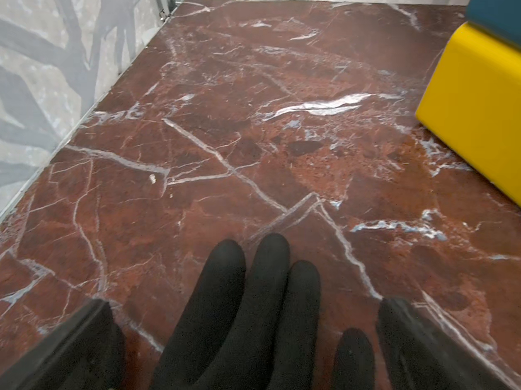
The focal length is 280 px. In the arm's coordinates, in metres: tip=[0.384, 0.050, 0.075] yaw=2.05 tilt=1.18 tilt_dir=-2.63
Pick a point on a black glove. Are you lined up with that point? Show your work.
Black glove: pixel (260, 295)
Spot straight below the gripper: (253, 338)
Offset right in the picture ≈ 0.005 m
Offset up in the picture ≈ 0.018 m
Picture right, in the arm's axes = (cos(yaw), sin(yaw)) = (cos(2.05), sin(2.05)) = (-0.461, 0.887)
Picture up, in the arm's axes = (-sin(yaw), cos(yaw)) = (-0.887, -0.461)
Move = offset right × picture right + offset up × picture up = 0.005 × (-0.461, 0.887) + 0.018 × (-0.887, -0.461) = (-0.018, -0.004) m
New position = tip + move = (0.384, 0.050) + (-0.018, -0.004) = (0.366, 0.046) m
Distance to move = √((-0.018)² + (-0.004)²) = 0.018 m
Lined up (within 0.02 m)? 0.018 < 0.02, so yes
